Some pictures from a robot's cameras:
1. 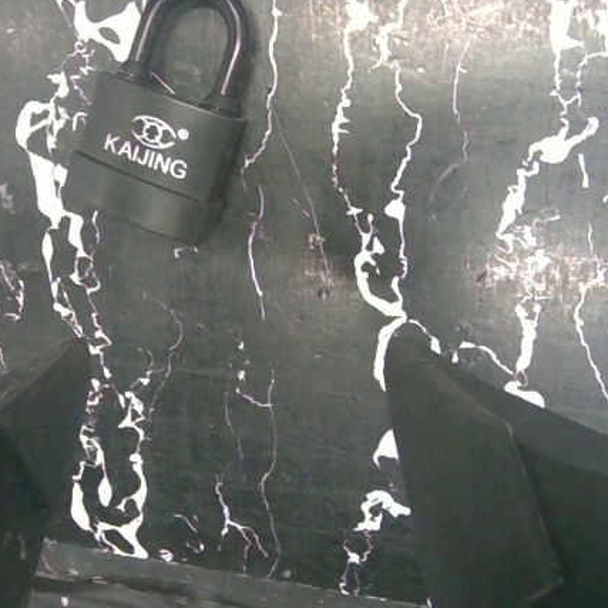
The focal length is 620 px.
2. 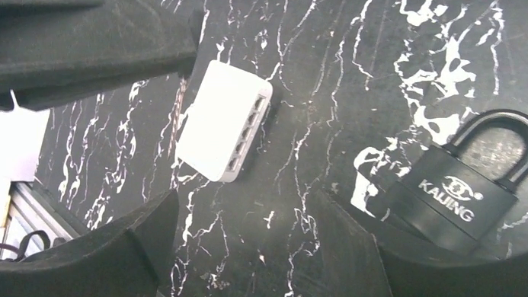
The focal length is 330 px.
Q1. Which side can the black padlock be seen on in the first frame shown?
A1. left

